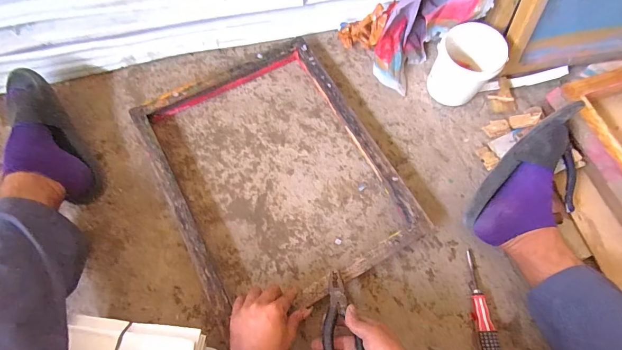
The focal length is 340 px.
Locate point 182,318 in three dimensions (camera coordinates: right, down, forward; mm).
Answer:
(-216, 241, 564)

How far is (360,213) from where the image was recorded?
2.116ft

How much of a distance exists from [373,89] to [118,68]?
22.02 inches

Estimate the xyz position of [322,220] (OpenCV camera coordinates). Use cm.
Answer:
(2.3, 8.6, 64.0)

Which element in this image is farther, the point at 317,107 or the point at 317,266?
the point at 317,107

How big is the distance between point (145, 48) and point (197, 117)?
18.6 cm

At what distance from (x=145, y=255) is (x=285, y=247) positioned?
0.819 ft

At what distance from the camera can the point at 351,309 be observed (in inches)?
19.80

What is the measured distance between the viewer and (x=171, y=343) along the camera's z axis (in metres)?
0.448

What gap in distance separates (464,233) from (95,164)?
71.5cm

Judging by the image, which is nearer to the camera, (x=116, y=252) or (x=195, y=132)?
(x=116, y=252)

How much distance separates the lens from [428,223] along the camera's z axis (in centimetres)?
59.5

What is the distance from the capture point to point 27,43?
2.116 ft

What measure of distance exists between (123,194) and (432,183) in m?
0.602

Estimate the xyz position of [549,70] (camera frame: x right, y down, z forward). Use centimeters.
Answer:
(52.0, -22.8, 73.2)

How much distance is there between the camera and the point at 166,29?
69.8 centimetres

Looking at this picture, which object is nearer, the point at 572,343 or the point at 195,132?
the point at 572,343

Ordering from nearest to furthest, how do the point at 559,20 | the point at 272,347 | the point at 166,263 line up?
the point at 272,347 < the point at 166,263 < the point at 559,20

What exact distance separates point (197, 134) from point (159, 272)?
27.6 centimetres

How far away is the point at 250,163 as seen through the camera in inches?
26.55

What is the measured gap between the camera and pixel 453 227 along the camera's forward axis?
637 millimetres

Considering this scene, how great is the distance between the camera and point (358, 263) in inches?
22.54

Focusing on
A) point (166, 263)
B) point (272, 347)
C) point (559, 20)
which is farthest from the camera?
point (559, 20)
